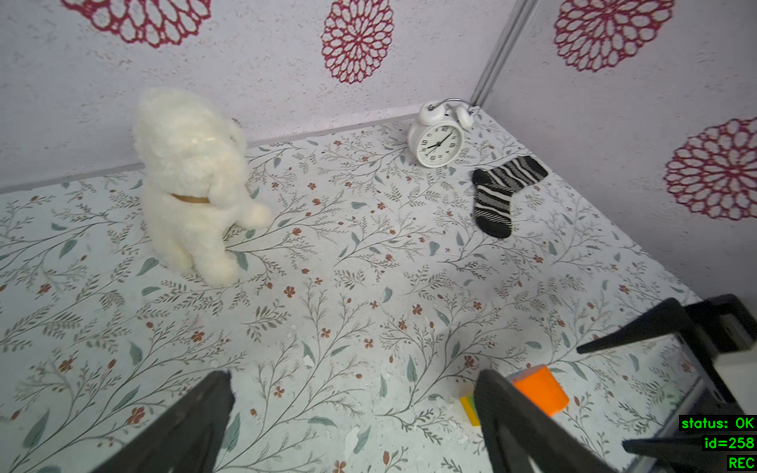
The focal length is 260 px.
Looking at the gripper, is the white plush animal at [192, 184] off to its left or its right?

left

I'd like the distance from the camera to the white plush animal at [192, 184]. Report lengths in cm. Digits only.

27.7

